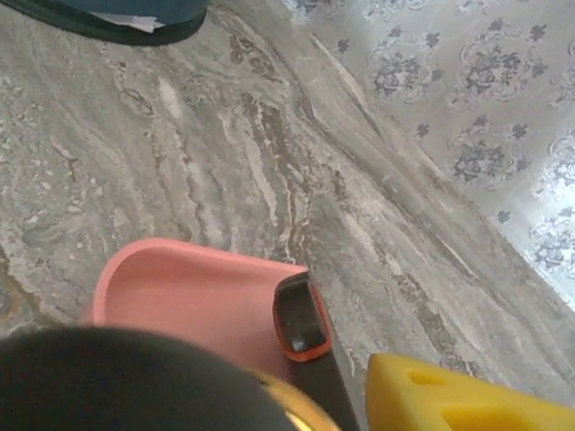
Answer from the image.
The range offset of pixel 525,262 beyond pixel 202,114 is 19.4cm.
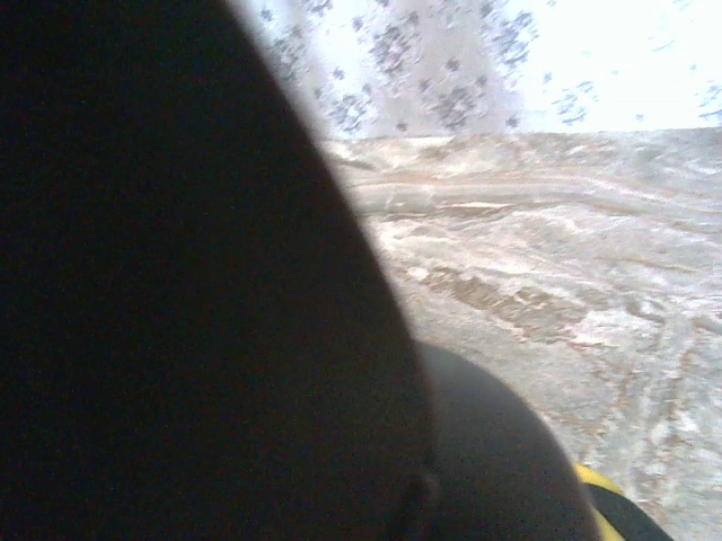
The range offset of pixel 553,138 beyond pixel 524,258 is 8.7cm.
